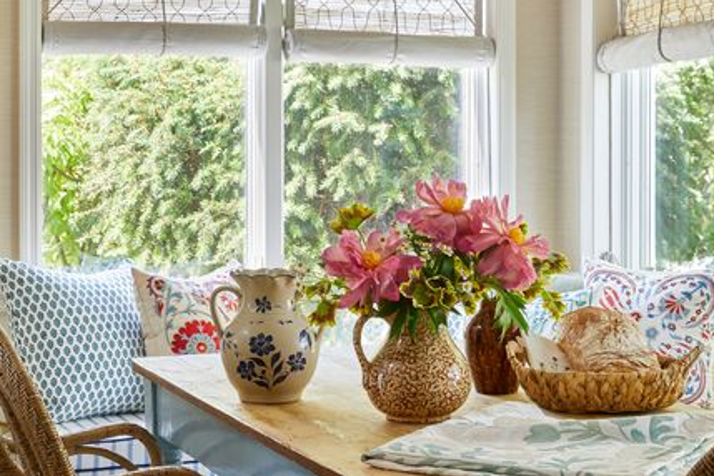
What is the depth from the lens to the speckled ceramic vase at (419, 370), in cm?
254.1
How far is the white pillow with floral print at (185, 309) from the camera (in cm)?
459.8
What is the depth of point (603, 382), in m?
2.537
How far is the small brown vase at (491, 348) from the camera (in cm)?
284.2
